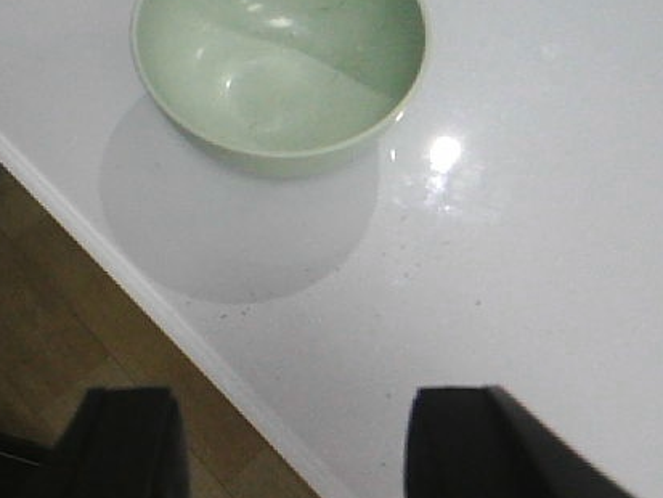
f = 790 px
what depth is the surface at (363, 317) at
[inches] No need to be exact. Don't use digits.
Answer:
Fourteen inches.
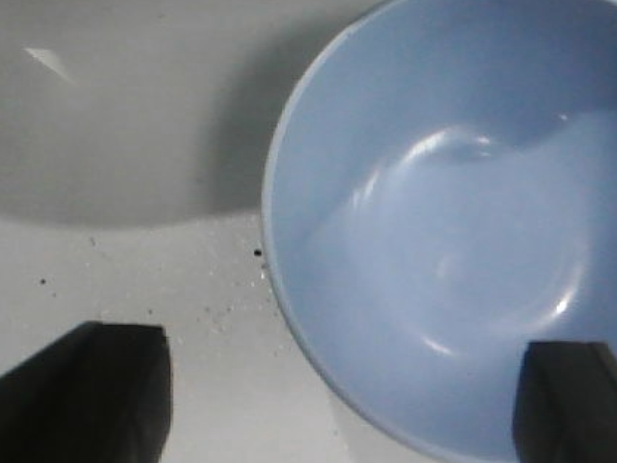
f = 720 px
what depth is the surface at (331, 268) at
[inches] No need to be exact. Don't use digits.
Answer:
Ten inches.
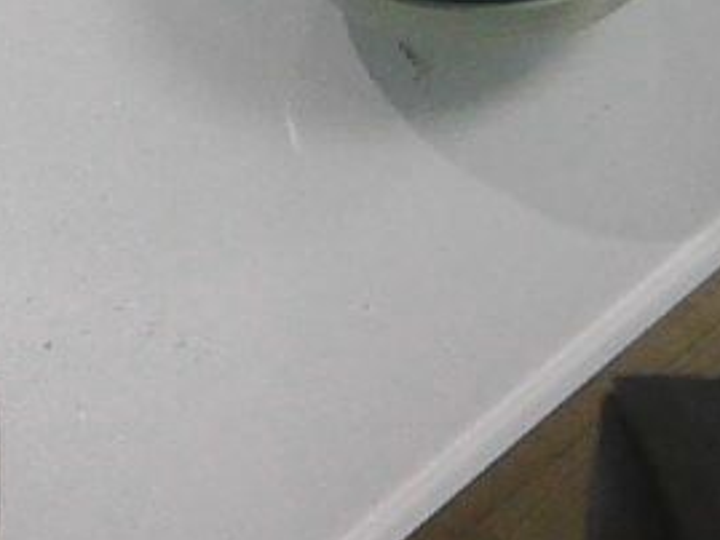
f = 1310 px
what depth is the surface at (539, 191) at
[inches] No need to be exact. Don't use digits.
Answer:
Fourteen inches.
